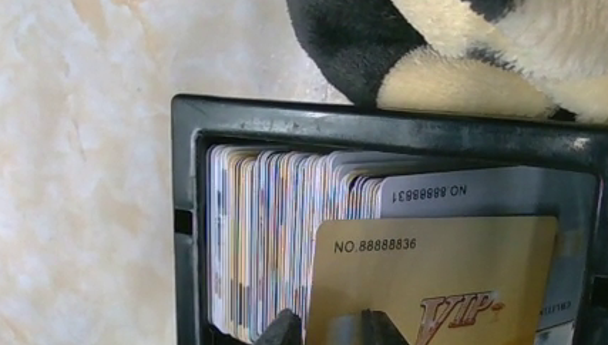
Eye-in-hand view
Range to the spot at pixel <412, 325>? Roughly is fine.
14 cm
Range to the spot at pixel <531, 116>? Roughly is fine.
14 cm
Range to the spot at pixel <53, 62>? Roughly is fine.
30 cm
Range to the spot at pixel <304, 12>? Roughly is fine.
18 cm
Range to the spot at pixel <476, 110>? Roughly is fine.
14 cm
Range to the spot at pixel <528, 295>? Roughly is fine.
14 cm
